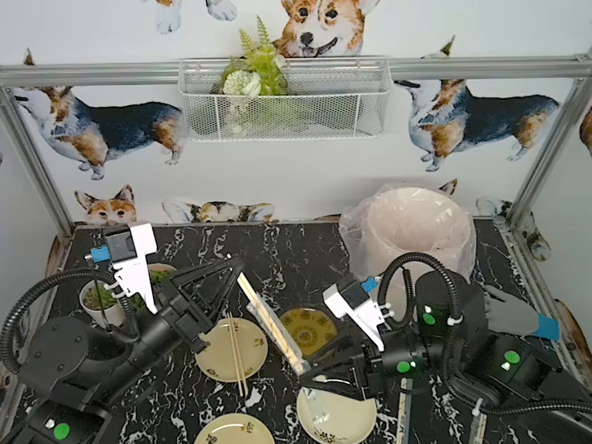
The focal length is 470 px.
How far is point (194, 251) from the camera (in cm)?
118.9
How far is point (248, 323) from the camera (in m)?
1.03
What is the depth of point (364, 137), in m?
0.94
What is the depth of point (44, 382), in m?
0.40
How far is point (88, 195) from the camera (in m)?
1.21
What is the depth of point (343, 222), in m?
0.96
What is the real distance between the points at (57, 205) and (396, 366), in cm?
97.1
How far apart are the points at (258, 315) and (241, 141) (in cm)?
48.8
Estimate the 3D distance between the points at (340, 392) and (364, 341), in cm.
6.9
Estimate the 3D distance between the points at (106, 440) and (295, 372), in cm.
23.9
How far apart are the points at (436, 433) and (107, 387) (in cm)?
65.6
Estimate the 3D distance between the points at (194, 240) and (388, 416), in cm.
63.3
